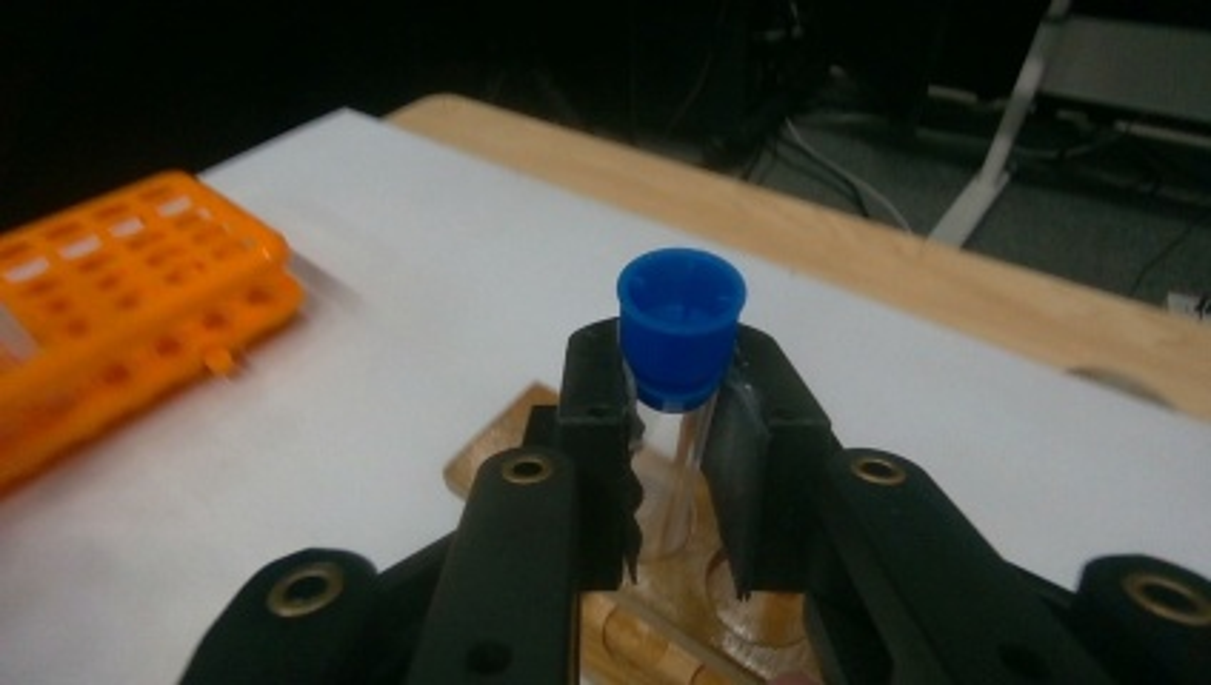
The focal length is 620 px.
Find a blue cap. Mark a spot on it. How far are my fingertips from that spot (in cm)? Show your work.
Where the fingertips would meet: pixel (653, 378), depth ≈ 11.2 cm
Blue cap: pixel (681, 326), depth ≈ 7.0 cm
Ahead = object depth − fingertip depth = 7.0 − 11.2 = -4.2 cm
Right of the fingertips ≈ 0.0 cm
Down from the fingertips ≈ -0.8 cm
Total distance = √(ahead² + right² + down²) = √((-4.2)² + 0.0² + (-0.8)²) = 4.3 cm
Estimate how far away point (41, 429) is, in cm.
25.0
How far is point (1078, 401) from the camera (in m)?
0.257
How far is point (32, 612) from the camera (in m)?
0.217
